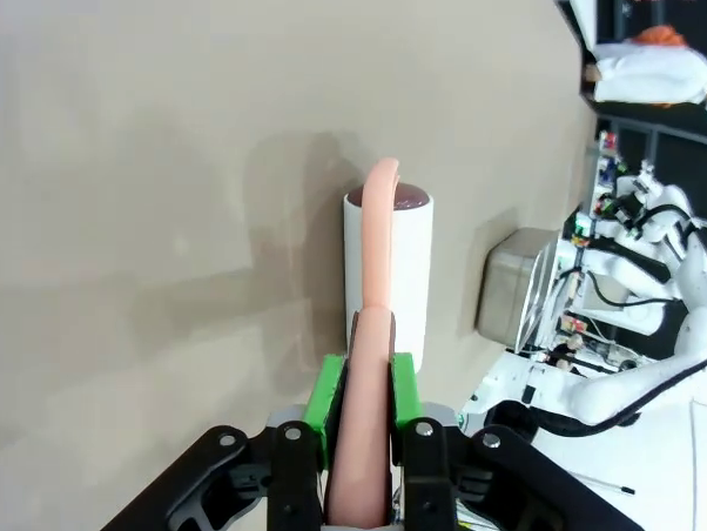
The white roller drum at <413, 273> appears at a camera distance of 20 centimetres.
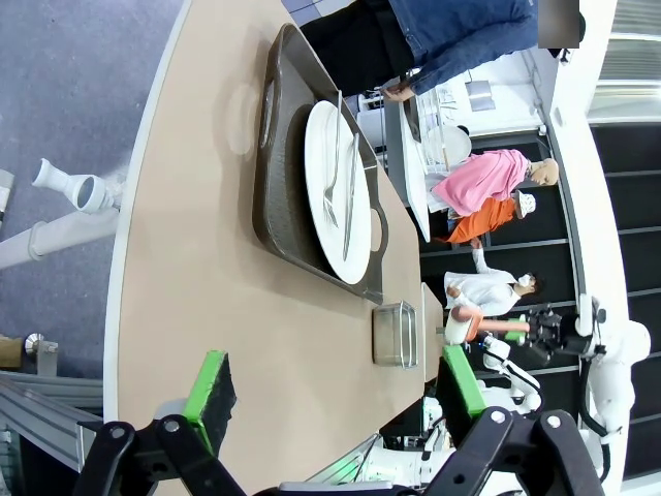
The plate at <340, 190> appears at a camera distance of 52 centimetres.
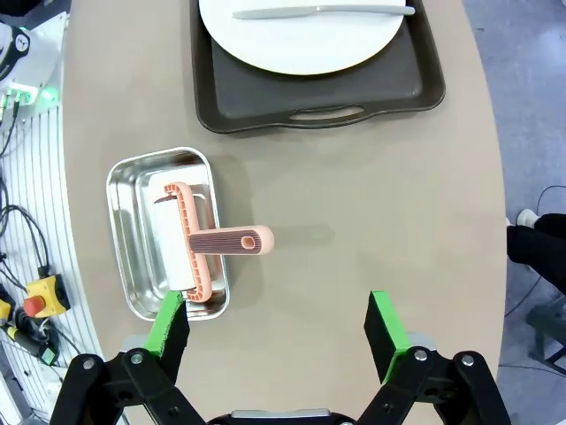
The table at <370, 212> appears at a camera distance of 37 centimetres.
